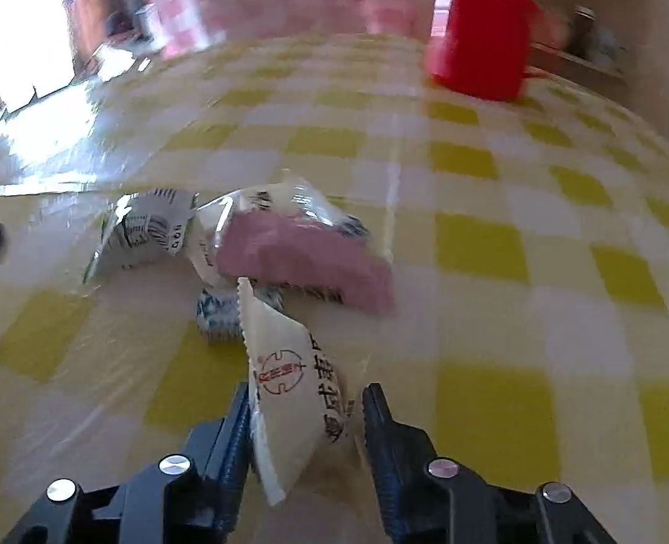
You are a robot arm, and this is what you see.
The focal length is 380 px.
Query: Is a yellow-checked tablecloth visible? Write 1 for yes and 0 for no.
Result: 1
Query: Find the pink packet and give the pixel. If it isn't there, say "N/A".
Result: [307, 260]
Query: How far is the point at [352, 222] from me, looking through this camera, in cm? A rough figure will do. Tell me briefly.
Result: Close to 20 cm.
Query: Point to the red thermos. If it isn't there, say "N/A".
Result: [484, 12]
